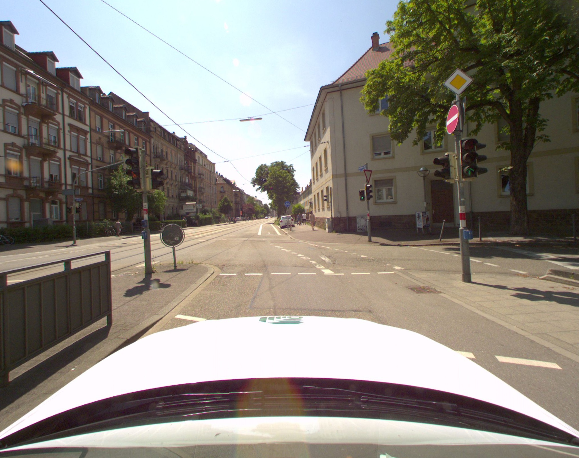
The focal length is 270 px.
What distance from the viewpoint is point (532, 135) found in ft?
48.5

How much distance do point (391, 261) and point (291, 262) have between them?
3.13 metres

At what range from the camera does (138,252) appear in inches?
499

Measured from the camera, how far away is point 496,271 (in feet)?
22.6

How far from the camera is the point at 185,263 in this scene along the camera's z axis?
840 centimetres

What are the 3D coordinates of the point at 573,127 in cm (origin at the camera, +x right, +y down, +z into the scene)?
(1423, -505, 1394)

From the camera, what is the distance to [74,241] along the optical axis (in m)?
20.4

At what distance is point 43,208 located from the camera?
24238 millimetres

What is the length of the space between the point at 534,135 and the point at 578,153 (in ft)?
6.37

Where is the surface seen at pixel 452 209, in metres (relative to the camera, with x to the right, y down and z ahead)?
(10.29, -1.26, 17.53)

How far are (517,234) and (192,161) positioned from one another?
67353mm

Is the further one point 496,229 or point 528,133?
point 496,229

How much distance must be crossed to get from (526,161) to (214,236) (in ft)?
67.4

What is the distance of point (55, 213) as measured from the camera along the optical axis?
26.0 meters

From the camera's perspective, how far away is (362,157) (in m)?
18.7

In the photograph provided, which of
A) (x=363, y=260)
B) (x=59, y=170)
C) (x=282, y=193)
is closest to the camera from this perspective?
(x=363, y=260)

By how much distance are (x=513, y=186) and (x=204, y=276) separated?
45.8 feet

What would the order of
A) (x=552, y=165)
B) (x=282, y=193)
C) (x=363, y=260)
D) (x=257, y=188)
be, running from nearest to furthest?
(x=363, y=260)
(x=552, y=165)
(x=282, y=193)
(x=257, y=188)

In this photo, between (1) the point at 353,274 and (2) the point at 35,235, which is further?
(2) the point at 35,235

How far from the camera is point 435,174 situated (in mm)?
6079

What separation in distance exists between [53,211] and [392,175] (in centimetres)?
3121

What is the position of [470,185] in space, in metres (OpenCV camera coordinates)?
(10.58, -2.55, 16.21)

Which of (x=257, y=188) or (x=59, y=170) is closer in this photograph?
(x=59, y=170)
